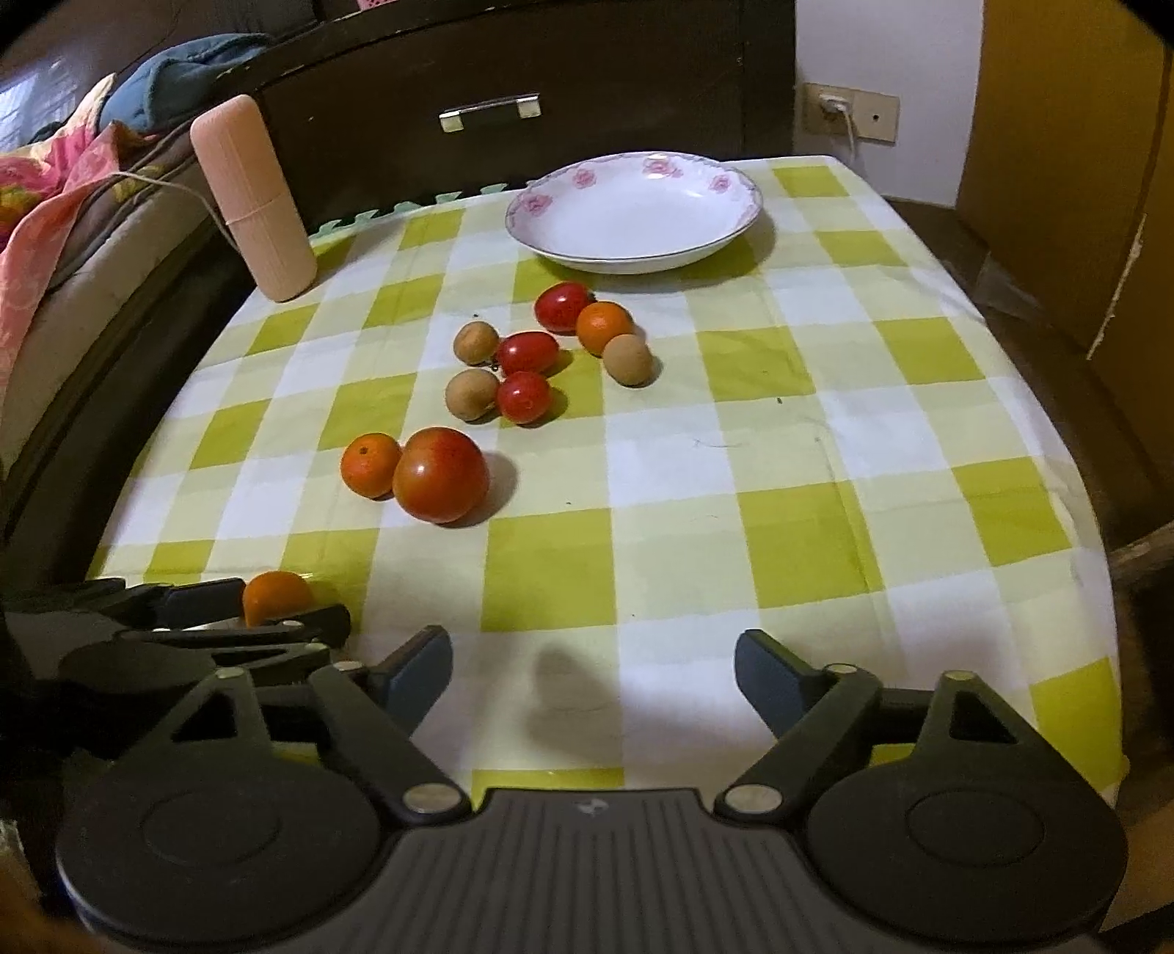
[INFO] Distance (the large red tomato @ (x=442, y=475), the white flowered plate @ (x=625, y=213)): 281 mm
[INFO] depth at the white flowered plate @ (x=625, y=213): 383 mm
[INFO] the large red tomato @ (x=442, y=475) measured width: 42 mm
